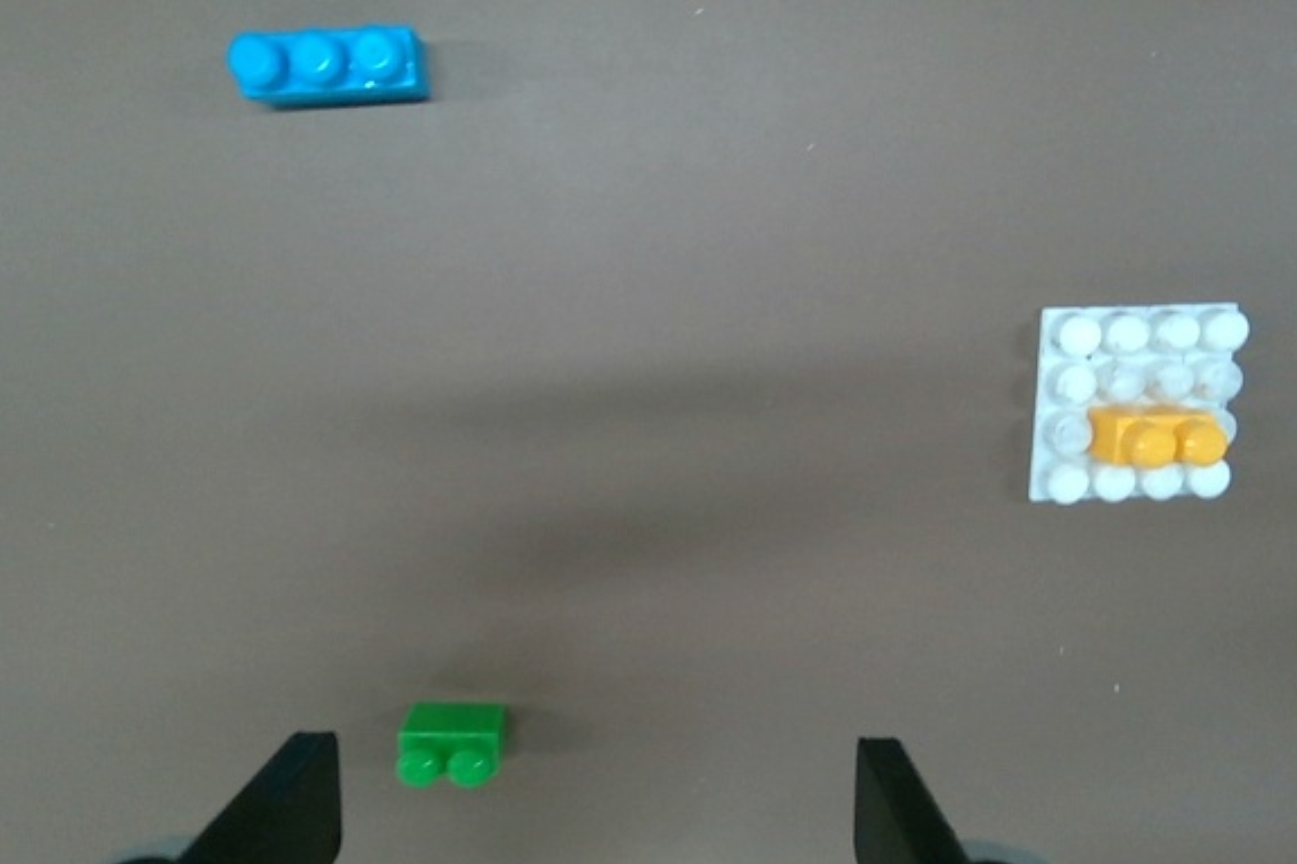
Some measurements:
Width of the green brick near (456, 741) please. about 65 millimetres
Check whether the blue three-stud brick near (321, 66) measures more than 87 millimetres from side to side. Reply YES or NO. NO
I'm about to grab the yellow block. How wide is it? about 36 millimetres
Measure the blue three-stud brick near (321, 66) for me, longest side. about 99 millimetres
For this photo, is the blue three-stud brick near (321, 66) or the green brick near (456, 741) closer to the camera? the blue three-stud brick
